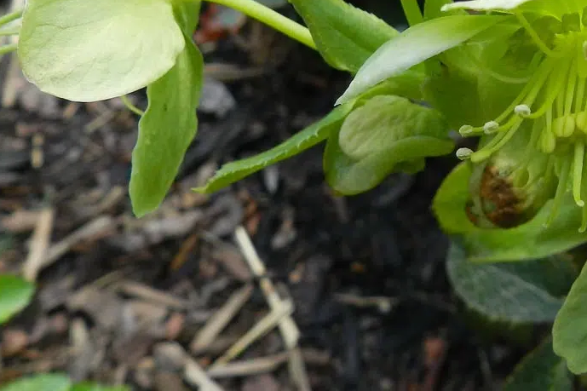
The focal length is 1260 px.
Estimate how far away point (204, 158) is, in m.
0.256
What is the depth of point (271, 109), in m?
0.262
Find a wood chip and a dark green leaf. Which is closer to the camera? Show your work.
Wood chip: pixel (220, 319), depth ≈ 23.9 cm
Dark green leaf: pixel (277, 150), depth ≈ 12.5 cm
Compare the depths: 12.5 < 23.9
Closer to the camera: dark green leaf
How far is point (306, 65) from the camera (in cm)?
26.2
